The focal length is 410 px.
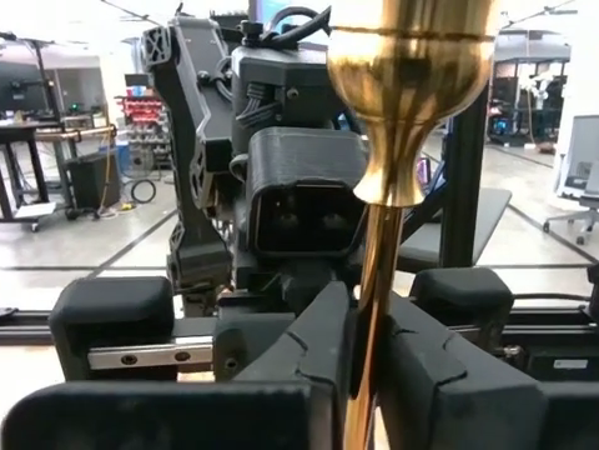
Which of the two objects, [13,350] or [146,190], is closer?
[13,350]

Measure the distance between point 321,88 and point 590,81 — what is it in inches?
150.63

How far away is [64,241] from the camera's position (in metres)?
3.46

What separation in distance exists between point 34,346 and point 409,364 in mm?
704

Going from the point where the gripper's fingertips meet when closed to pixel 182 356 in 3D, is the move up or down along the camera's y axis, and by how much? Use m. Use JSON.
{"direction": "down", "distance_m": 0.033}

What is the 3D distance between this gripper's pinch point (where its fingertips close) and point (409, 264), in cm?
65.3

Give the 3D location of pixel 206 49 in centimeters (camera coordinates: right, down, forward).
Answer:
(-8.8, -16.7, 38.9)

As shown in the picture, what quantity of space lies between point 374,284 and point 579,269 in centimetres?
310.0

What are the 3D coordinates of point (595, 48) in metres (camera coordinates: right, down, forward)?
(2.337, -1.394, 3.054)

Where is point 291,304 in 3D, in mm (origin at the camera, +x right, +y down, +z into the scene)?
(-3, 33, 167)

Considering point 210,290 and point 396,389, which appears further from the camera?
point 210,290

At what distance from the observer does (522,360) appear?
0.55 m

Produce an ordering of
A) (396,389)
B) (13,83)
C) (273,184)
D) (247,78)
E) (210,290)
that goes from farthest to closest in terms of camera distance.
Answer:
(13,83) > (210,290) > (247,78) > (273,184) > (396,389)

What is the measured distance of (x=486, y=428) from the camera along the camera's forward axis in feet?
0.15

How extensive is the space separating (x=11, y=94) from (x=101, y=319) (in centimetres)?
472.9

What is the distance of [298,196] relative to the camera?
0.15 meters

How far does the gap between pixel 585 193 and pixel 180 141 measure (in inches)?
138.50

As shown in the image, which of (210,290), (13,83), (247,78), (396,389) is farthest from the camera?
(13,83)

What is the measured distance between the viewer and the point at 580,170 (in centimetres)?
305.4

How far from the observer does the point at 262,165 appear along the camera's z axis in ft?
0.51

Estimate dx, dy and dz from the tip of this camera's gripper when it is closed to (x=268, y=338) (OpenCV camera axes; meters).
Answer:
(-0.027, 0.023, 0.044)

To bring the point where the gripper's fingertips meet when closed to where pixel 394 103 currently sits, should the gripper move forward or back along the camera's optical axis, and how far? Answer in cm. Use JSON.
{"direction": "back", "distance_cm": 3.7}

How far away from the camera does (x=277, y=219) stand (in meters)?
0.16

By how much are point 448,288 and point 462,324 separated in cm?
1.8

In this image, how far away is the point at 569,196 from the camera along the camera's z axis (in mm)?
3140

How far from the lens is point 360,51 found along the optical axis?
0.231 feet

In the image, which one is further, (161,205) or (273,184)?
(161,205)
